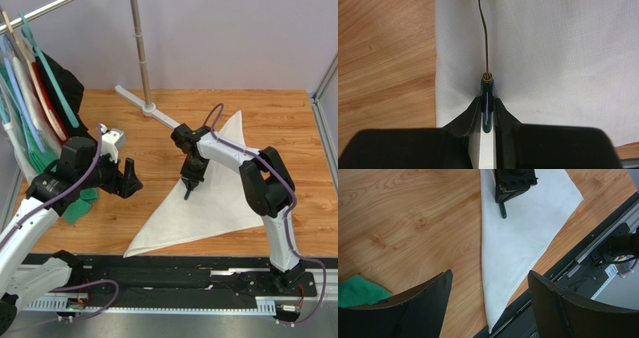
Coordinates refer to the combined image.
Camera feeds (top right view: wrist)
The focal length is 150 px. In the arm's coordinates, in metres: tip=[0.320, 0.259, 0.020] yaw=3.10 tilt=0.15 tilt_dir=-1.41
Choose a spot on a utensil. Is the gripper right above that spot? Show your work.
Utensil: at (486, 105)
Spot straight below the gripper: (486, 97)
Error right in the image ≈ 0.002 m
Error up in the image ≈ 0.004 m
Image right, in the arm's axes = (cos(yaw), sin(yaw)) = (cos(3.10), sin(3.10)) = (-0.999, 0.042)
Image up, in the arm's axes = (-sin(yaw), cos(yaw)) = (-0.042, -0.999)
Move = error right · image right + error up · image up = 0.002 · (-0.999, 0.042) + 0.004 · (-0.042, -0.999) = (-0.002, -0.004) m
New position = tip + move = (0.320, 0.259) + (-0.002, -0.004) = (0.318, 0.255) m
Length of the move = √((-0.002)² + (-0.004)²) = 0.004 m
Lined up (within 0.02 m)? 0.004 < 0.02, so yes
